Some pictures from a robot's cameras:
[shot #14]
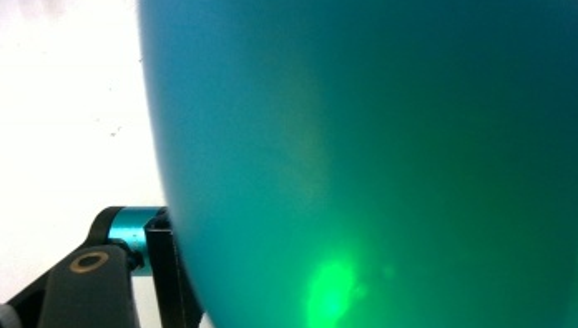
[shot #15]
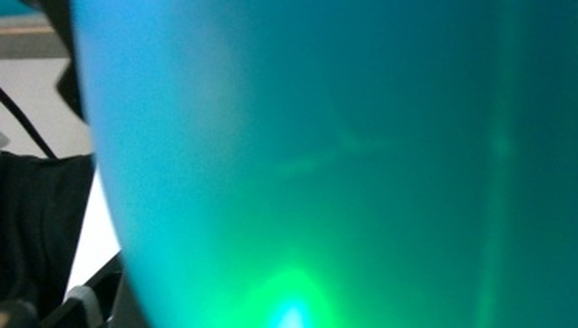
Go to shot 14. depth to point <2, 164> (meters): 0.208
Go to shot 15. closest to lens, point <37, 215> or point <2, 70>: point <37, 215>
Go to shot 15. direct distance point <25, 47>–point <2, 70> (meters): 0.113
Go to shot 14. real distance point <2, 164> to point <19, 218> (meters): 0.037
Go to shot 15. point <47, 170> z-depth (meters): 0.386
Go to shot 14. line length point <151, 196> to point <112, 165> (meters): 0.031
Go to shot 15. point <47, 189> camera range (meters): 0.375
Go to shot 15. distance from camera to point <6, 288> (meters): 0.339
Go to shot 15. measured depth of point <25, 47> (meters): 1.207
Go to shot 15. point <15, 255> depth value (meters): 0.351
